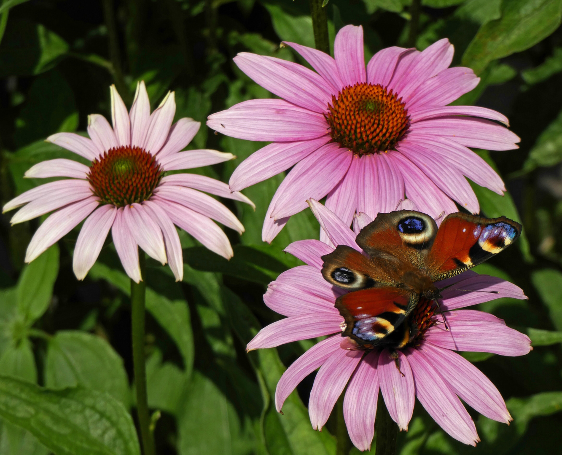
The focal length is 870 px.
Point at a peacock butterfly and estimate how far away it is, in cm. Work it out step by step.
Location: (406, 269)
Opposite edges: (339, 309), (504, 217)
Span in pixels = √((504 − 339)² + (309 − 217)²) = 189 px
Actual span ≈ 5.4 cm
Distance from the camera = focal length × actual span ÷ span in pixels = 870 × 5.4 ÷ 189 = 24.9 cm
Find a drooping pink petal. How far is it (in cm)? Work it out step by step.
Location: (268, 122)
Opposite edges: (208, 119), (327, 124)
Span in pixels = √((327 − 208)² + (124 − 119)²) = 119 px
Actual span ≈ 3.8 cm
Distance from the camera = focal length × actual span ÷ span in pixels = 870 × 3.8 ÷ 119 = 27.8 cm
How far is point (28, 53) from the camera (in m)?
0.359
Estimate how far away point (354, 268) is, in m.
0.245
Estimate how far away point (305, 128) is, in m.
0.284
